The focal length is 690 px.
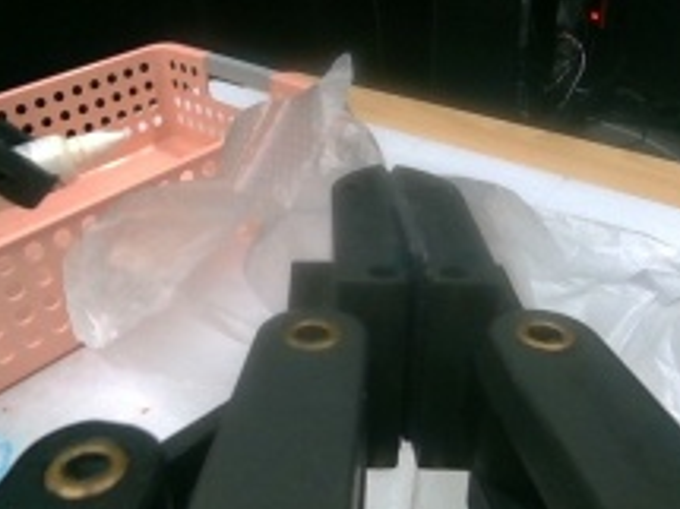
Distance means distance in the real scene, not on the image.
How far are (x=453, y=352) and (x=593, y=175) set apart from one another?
448mm

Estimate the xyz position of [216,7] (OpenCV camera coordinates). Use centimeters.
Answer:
(-28.7, -57.5, 156.0)

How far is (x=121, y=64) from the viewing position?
1.756 ft

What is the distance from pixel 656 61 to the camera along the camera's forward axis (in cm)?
184.5

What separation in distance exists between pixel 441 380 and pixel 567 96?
80.24 inches

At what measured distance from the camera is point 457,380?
0.271 ft

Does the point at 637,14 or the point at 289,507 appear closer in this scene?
the point at 289,507

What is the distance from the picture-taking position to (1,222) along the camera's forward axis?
489 mm

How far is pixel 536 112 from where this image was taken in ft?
6.403

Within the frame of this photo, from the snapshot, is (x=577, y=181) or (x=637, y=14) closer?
(x=577, y=181)

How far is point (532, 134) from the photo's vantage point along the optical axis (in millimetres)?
560

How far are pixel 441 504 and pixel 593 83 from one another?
6.464 ft

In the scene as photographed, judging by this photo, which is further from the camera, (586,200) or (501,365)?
(586,200)

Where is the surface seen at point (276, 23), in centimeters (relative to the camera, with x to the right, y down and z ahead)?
(-14.7, -53.7, 156.1)

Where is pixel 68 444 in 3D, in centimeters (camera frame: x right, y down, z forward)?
(-2.3, 1.6, 6.0)

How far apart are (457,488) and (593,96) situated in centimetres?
194.7

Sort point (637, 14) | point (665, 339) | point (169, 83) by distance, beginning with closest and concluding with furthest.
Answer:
1. point (665, 339)
2. point (169, 83)
3. point (637, 14)

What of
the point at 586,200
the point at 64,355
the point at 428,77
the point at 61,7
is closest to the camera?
the point at 64,355

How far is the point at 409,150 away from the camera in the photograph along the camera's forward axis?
0.538 metres

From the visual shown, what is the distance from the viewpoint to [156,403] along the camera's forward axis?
335 millimetres

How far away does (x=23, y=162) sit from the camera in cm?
36.0

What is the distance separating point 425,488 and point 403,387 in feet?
0.695

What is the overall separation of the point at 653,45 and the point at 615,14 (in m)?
0.157
